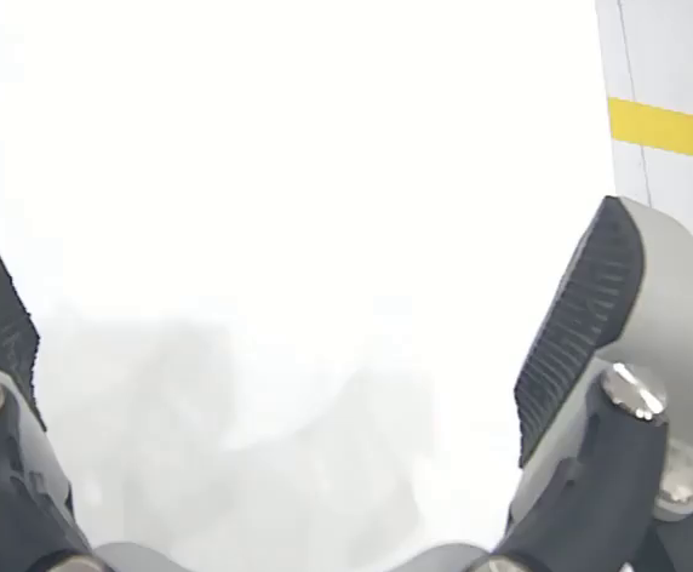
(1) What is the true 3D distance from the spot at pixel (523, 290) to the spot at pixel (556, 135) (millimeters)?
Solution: approx. 76 millimetres
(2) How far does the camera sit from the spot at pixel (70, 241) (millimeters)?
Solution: approx. 204 millimetres
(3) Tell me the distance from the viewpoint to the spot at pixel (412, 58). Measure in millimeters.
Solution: approx. 253 millimetres
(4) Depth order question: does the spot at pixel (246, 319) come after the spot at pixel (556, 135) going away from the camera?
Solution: nope
